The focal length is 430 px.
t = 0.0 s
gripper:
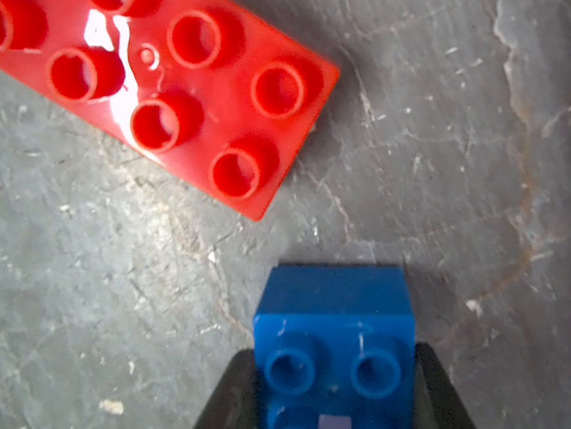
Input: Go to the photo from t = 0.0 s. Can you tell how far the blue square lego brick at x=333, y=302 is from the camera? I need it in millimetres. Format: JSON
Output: {"result_mm": 91}
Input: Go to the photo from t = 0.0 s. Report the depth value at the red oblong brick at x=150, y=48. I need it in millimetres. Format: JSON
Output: {"result_mm": 77}
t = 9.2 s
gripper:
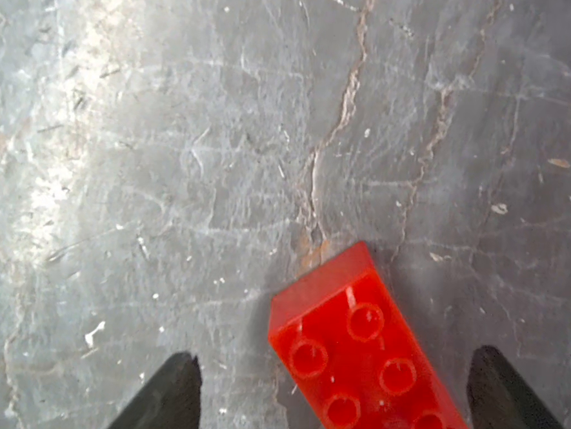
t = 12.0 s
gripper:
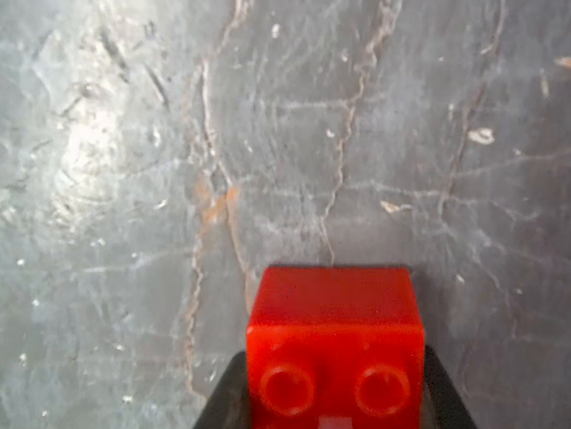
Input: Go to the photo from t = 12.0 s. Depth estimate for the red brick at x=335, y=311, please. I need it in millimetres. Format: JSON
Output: {"result_mm": 84}
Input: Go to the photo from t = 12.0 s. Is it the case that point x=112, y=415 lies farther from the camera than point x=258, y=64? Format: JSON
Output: {"result": true}
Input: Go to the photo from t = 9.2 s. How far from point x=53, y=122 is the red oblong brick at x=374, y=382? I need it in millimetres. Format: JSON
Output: {"result_mm": 102}
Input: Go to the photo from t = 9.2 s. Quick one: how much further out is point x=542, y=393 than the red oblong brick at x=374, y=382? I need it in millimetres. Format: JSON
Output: {"result_mm": 33}
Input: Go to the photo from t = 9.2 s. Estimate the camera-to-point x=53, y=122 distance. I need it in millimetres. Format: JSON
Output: {"result_mm": 120}
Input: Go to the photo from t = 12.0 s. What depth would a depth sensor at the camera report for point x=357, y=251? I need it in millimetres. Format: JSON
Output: {"result_mm": 95}
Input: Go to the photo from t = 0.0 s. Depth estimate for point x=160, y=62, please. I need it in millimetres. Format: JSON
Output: {"result_mm": 78}
